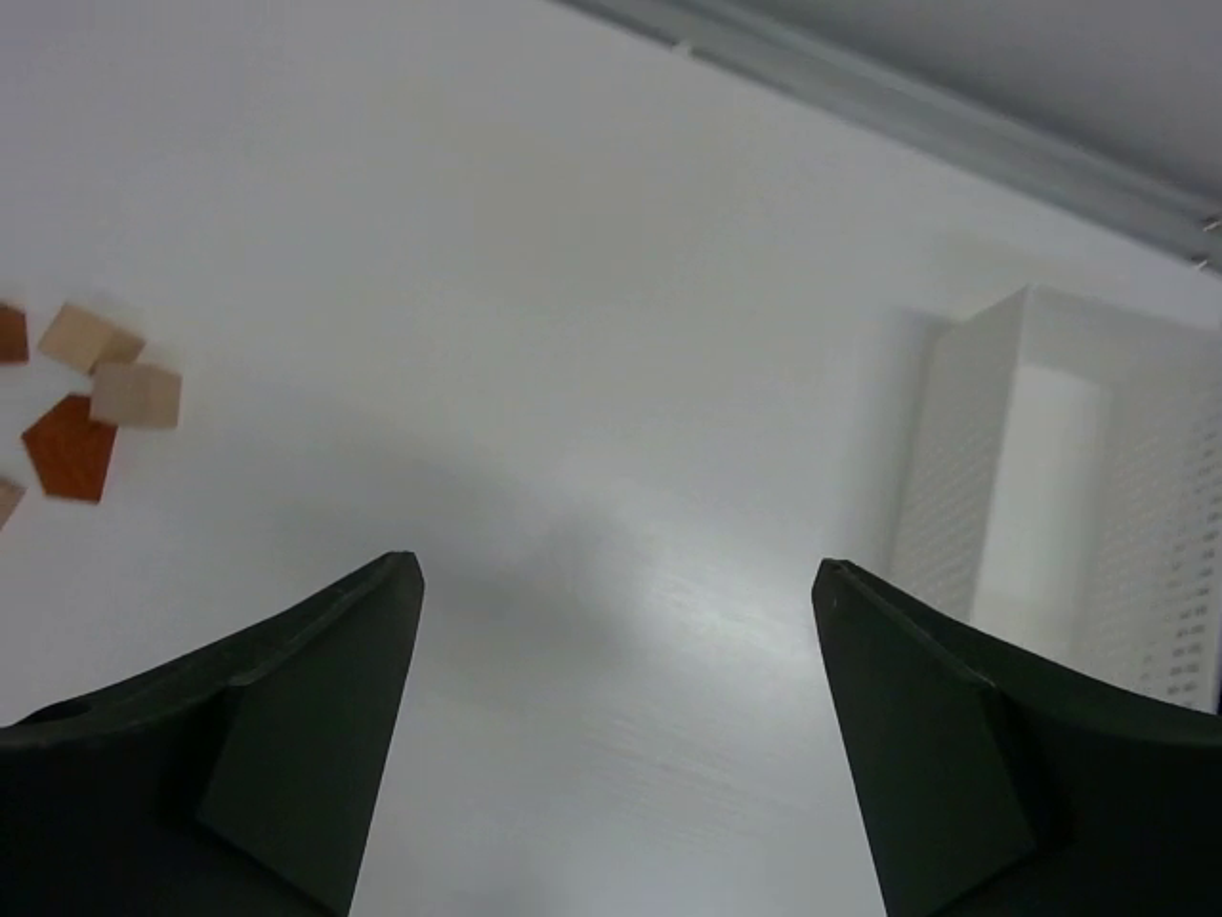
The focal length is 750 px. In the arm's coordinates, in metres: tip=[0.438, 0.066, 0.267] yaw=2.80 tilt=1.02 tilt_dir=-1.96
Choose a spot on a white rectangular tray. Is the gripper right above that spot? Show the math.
White rectangular tray: at (1079, 478)
Where the gripper would land: (580, 587)
Offset right in the picture ≈ 0.298 m
Offset up in the picture ≈ 0.061 m
Picture right, in the arm's axes = (cos(yaw), sin(yaw)) = (cos(2.80), sin(2.80)) = (-0.942, 0.335)
Picture up, in the arm's axes = (-sin(yaw), cos(yaw)) = (-0.335, -0.942)
Move = offset right · picture right + offset up · picture up = 0.298 · (-0.942, 0.335) + 0.061 · (-0.335, -0.942) = (-0.301, 0.042) m
Target = tip + move = (0.438, 0.066) + (-0.301, 0.042) = (0.137, 0.108) m
Distance to move = √((-0.301)² + 0.042²) = 0.304 m
Lined up (within 0.02 m)? 0.304 ≥ 0.02, so no
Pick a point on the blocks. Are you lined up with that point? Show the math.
Blocks: at (104, 392)
Where the gripper would land: (580, 587)
Offset right in the picture ≈ -0.247 m
Offset up in the picture ≈ 0.100 m
Picture right, in the arm's axes = (cos(yaw), sin(yaw)) = (cos(2.80), sin(2.80)) = (-0.942, 0.335)
Picture up, in the arm's axes = (-sin(yaw), cos(yaw)) = (-0.335, -0.942)
Move = offset right · picture right + offset up · picture up = -0.247 · (-0.942, 0.335) + 0.100 · (-0.335, -0.942) = (0.199, -0.177) m
Target = tip + move = (0.438, 0.066) + (0.199, -0.177) = (0.637, -0.111) m
Distance to move = √(0.199² + (-0.177)²) = 0.266 m
Lined up (within 0.02 m)? 0.266 ≥ 0.02, so no
